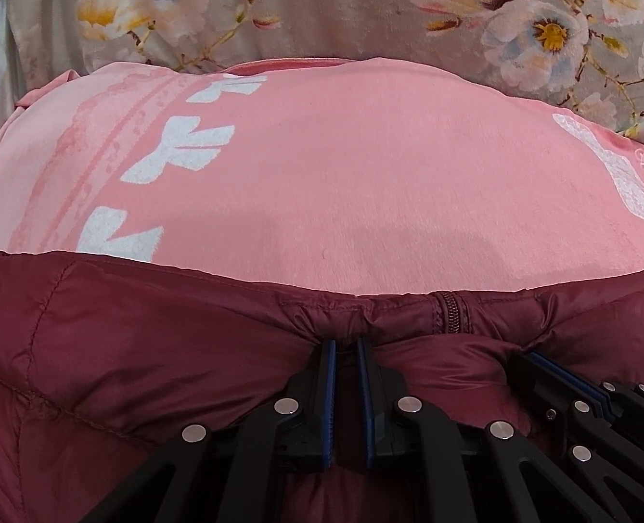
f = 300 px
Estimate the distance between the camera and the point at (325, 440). approximately 6.6 cm
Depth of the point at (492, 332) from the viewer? approximately 11.8 cm
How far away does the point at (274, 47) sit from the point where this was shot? approximately 37.4 cm
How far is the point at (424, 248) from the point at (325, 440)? approximately 13.8 cm
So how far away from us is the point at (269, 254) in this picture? approximately 17.2 cm
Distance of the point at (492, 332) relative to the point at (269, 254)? approximately 12.6 cm
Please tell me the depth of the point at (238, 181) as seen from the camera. approximately 22.0 cm
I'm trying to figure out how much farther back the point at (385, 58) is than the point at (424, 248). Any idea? approximately 19.9 cm
